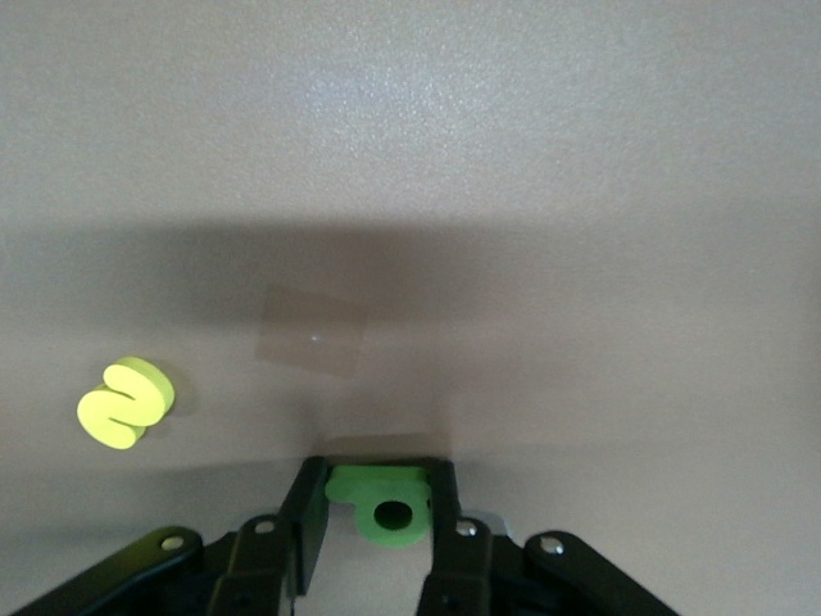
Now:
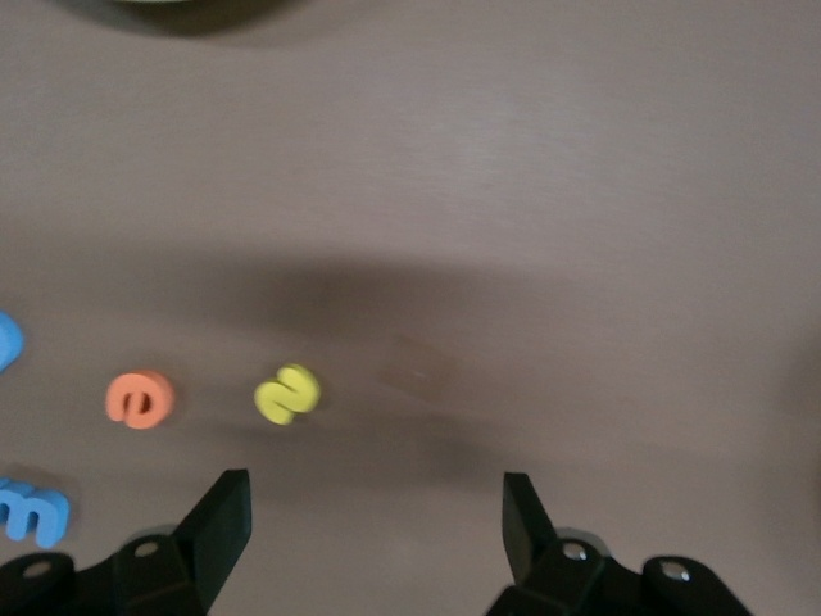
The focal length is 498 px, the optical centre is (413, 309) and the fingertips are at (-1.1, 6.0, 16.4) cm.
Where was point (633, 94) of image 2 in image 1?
out of view
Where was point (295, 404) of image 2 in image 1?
[139, 415]
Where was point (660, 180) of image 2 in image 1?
out of view
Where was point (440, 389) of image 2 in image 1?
[351, 354]
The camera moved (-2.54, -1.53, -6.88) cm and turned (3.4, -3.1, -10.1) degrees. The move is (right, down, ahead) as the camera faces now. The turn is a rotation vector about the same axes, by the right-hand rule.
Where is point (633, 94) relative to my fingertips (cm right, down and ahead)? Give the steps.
Same point in image 1: out of view, so can't triangulate
Estimated depth: about 19.5 cm
Right of the camera = (x - centre x) * depth / focal length = (633 - 413) * 19.5 / 498 = 8.6 cm
Down from the camera = (y - centre y) * depth / focal length = (94 - 309) * 19.5 / 498 = -8.4 cm
Offset = (right, down, depth) - fingertips = (8.6, -8.4, 19.5) - (-1.1, 6.0, 16.4) = (9.7, -14.4, 3.1) cm
Would the fingertips close on that exact spot? no
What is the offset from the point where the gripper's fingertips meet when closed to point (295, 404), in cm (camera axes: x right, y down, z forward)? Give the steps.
Same point in image 1: (139, 415)
Lens distortion: small
Corrected for the turn = (139, 415) rotated by (-3.4, 3.1, 10.1) degrees = (154, 396)
Shift in x = 154 - 295 = -141 px
Pixels from centre = 154 - 413 = -259 px
Depth = (focal length * move right - pixels from centre * move ahead) / shift = (498 * (-2.54) - (-259) * (-6.88)) / (-141) = (-1264.92 - 1781.92) / (-141) = -3046.84 / (-141) = 21.6 cm
Right of the camera = (x - centre x) * depth / focal length = (295 - 413) * 21.6 / 498 = -5.1 cm
Down from the camera = (y - centre y) * depth / focal length = (404 - 309) * 21.6 / 498 = 4.1 cm
Offset = (right, down, depth) - fingertips = (-5.1, 4.1, 21.6) - (-1.1, 6.0, 16.4) = (-4.0, -1.9, 5.2) cm
Would the fingertips close on that exact spot? no
